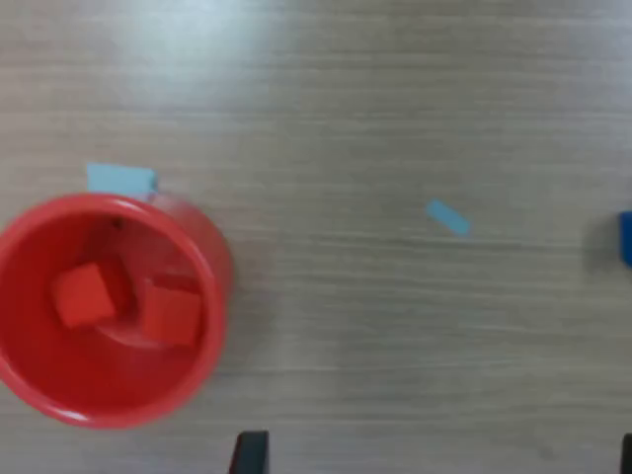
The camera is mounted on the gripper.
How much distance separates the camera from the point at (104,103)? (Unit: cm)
The point at (104,103) sits about 28.8 centimeters away.
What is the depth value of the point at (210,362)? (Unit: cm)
It's roughly 23.6 centimeters from the lens.
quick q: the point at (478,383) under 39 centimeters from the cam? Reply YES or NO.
YES.
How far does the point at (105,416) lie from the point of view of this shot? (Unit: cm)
24.1 centimeters or so.
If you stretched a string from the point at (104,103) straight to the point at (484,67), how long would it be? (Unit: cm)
That's roughly 17.9 centimeters.
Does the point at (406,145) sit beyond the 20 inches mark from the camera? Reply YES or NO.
NO.
